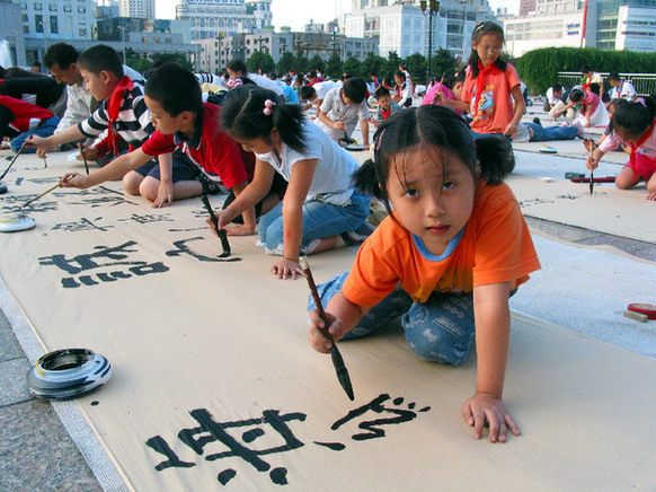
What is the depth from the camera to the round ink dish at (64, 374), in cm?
142.7
